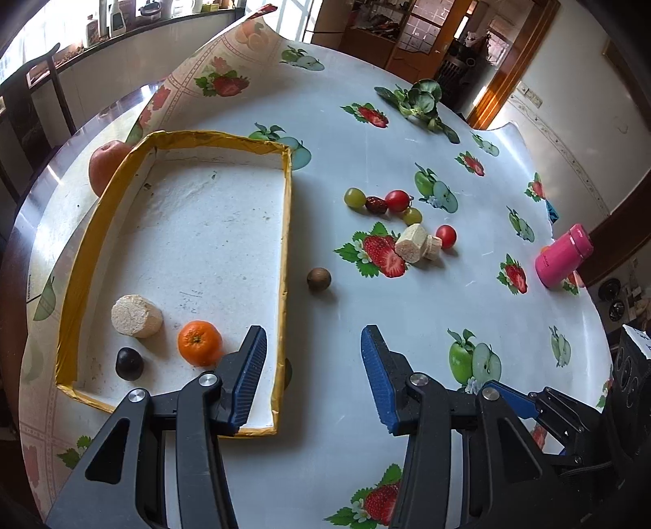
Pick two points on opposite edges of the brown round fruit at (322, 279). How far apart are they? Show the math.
Actual span ≈ 2.2 cm
Edge pixels: (307, 283), (331, 277)
Span in pixels = √((331 − 307)² + (283 − 277)²) = 25 px
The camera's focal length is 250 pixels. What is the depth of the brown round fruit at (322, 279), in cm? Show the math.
Distance from the camera = focal length × actual span / span in pixels = 250 × 2.2 / 25 = 22.0 cm
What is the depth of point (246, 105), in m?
0.318
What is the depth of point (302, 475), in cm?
15.0
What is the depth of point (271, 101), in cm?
32.8
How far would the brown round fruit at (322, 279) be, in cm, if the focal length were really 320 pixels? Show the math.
Distance from the camera = focal length × actual span / span in pixels = 320 × 2.2 / 25 = 28.2 cm
